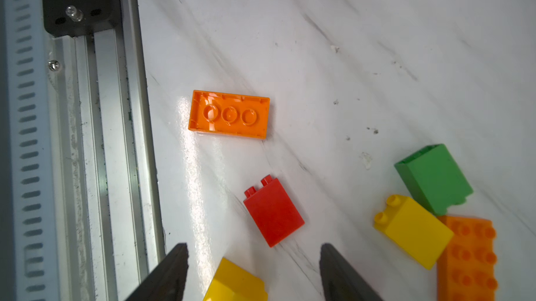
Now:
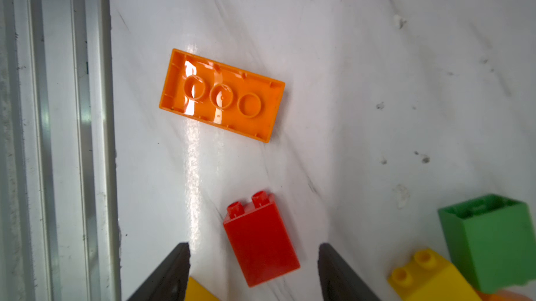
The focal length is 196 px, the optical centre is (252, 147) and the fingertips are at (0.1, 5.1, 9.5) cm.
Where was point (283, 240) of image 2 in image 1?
[289, 205]
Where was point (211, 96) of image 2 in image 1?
[222, 115]
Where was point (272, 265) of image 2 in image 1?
[284, 226]
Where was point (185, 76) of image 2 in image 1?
[203, 106]
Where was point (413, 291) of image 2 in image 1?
[388, 224]
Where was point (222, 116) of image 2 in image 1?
[231, 127]
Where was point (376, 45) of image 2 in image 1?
[324, 65]
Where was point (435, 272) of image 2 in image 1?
[399, 206]
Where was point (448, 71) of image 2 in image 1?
[373, 72]
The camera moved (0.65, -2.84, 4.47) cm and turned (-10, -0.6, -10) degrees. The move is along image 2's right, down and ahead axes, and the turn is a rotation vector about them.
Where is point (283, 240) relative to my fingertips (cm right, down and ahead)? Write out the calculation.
In image 1: (289, 205)
Lens distortion: small
With the camera's turn undone = (289, 205) rotated by (10, 0.6, 10) degrees = (282, 175)
Parallax in y = 175 - 240 = -65 px
Pixels from centre = 175 - 147 = 28 px
Depth = (focal length × move down - pixels from centre × move ahead) / parallax = (196 × (-2.84) - 28 × 4.47) / (-65) = (-556.64 - 125.16) / (-65) = -681.8 / (-65) = 10.5 cm
Right of the camera ≈ 1.7 cm
Down from the camera ≈ 4.7 cm
From the fingertips = (right, down, depth) - fingertips = (1.7, 4.7, 10.5) - (0.1, 5.1, 9.5) = (1.6, -0.4, 1.0) cm
Between the fingers? maybe
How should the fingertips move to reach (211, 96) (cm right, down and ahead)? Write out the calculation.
In image 1: (222, 115)
Lens distortion: small
With the camera's turn undone = (222, 115) rotated by (10, 0.6, 10) degrees = (232, 74)
Parallax in y = 74 - 96 = -22 px
Pixels from centre = 74 - 147 = -73 px
Depth = (focal length × move down - pixels from centre × move ahead) / parallax = (196 × (-2.84) - (-73) × 4.47) / (-22) = (-556.64 - (-326.31)) / (-22) = -230.33 / (-22) = 10.5 cm
Right of the camera ≈ -2.2 cm
Down from the camera ≈ -2.5 cm
From the fingertips = (right, down, depth) - fingertips = (-2.2, -2.5, 10.5) - (0.1, 5.1, 9.5) = (-2.3, -7.6, 1.0) cm
Between the fingers? no
